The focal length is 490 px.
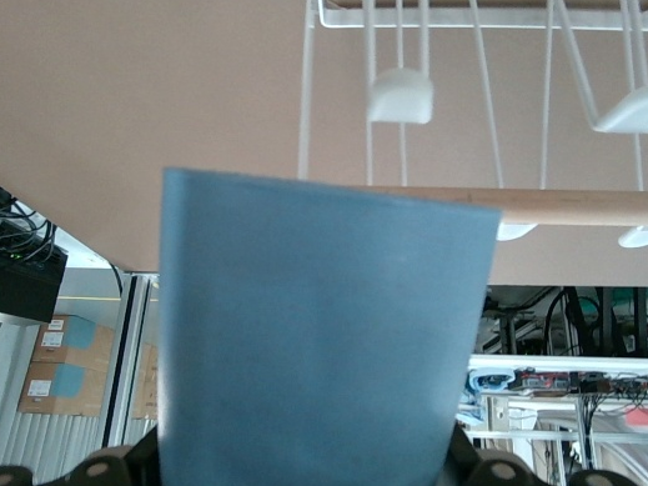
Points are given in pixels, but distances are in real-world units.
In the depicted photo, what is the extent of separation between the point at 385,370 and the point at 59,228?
781 millimetres

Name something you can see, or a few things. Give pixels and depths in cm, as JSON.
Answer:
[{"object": "cup", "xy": [320, 369], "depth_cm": 9.3}, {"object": "wooden rod", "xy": [613, 208], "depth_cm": 18.0}]

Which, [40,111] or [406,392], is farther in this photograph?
[40,111]

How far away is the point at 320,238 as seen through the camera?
0.087m

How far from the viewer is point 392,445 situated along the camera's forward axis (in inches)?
3.94

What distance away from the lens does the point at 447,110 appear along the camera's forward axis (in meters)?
0.407

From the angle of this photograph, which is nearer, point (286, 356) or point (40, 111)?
point (286, 356)

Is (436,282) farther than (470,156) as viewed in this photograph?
No

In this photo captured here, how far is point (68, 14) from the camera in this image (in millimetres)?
335

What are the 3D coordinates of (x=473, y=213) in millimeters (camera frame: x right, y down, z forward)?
(29, -6, 92)

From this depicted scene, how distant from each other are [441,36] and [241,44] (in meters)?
0.142

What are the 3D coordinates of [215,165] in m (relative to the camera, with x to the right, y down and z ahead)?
(-0.114, -0.082, 0.516)

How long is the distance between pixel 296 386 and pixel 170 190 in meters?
0.044

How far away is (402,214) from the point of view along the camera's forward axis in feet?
0.287

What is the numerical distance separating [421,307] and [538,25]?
29.0 cm

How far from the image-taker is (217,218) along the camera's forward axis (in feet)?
0.288

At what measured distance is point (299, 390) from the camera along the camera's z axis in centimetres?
9.4

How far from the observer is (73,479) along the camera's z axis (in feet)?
0.346
